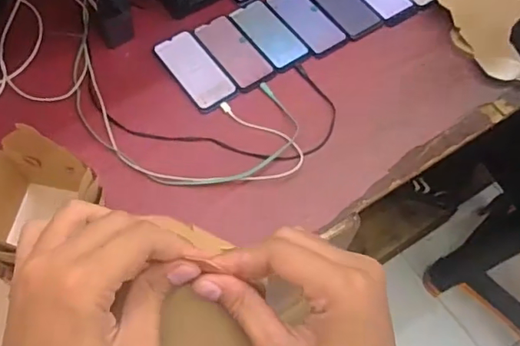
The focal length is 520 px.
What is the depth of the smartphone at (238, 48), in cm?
91.5
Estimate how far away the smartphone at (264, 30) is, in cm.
93.7
